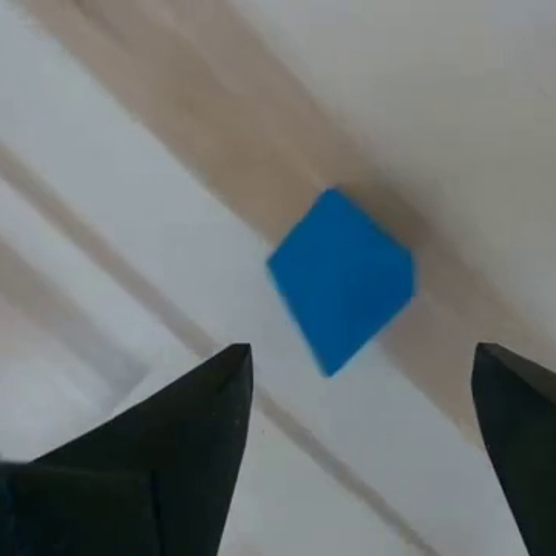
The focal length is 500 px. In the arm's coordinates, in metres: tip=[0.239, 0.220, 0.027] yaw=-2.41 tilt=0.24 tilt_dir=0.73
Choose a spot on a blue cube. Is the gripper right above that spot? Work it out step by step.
Blue cube: at (317, 255)
Spot straight below the gripper: (381, 326)
Gap right in the image ≈ -0.017 m
Gap up in the image ≈ 0.017 m
Image right, in the arm's axes = (cos(yaw), sin(yaw)) = (cos(-2.41), sin(-2.41)) = (-0.744, -0.668)
Image up, in the arm's axes = (-sin(yaw), cos(yaw)) = (0.668, -0.744)
Move = gap right × image right + gap up × image up = -0.017 × (-0.744, -0.668) + 0.017 × (0.668, -0.744) = (0.024, -0.001) m
New position = tip + move = (0.239, 0.220) + (0.024, -0.001) = (0.263, 0.219) m
Length of the move = √(0.024² + (-0.001)²) = 0.024 m
Lined up (within 0.02 m)? 0.024 ≥ 0.02, so no
